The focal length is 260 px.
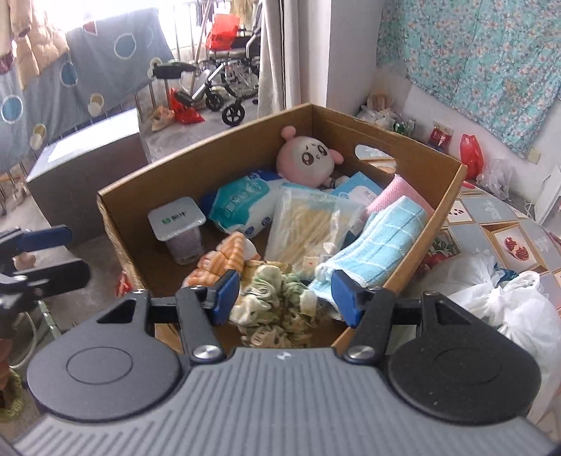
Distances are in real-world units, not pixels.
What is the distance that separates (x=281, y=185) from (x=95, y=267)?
0.998 meters

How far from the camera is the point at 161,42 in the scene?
5.544ft

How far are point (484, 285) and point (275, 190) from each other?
278mm

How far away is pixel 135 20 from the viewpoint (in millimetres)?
1414

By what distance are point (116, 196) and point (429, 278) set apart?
1.170 feet

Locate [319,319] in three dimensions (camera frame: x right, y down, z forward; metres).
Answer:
(0.033, 0.101, 0.239)

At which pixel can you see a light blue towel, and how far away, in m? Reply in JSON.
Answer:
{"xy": [379, 239], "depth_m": 0.271}

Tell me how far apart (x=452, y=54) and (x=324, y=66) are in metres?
0.830

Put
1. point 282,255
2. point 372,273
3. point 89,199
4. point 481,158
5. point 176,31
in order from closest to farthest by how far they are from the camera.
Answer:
point 372,273, point 282,255, point 89,199, point 481,158, point 176,31

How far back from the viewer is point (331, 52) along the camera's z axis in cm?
126.1

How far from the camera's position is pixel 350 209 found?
0.332m

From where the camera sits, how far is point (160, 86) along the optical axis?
1.914 metres

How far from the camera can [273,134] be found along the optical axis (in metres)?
0.412

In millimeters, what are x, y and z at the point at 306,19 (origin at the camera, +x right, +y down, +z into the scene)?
(121, -1113, 1198)

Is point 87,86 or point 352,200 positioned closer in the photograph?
point 352,200

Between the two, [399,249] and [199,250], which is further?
[199,250]

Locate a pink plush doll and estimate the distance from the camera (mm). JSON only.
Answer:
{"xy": [309, 160], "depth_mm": 395}

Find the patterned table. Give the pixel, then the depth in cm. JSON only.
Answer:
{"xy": [508, 239], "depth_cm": 34.6}

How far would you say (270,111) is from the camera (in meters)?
1.701

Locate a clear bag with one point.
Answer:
(309, 224)

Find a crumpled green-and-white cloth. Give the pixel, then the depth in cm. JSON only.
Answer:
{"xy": [276, 301], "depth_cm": 22.1}

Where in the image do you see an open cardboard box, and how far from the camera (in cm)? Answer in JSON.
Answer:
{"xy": [210, 154], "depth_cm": 34.5}

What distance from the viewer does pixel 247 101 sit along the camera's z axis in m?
2.068
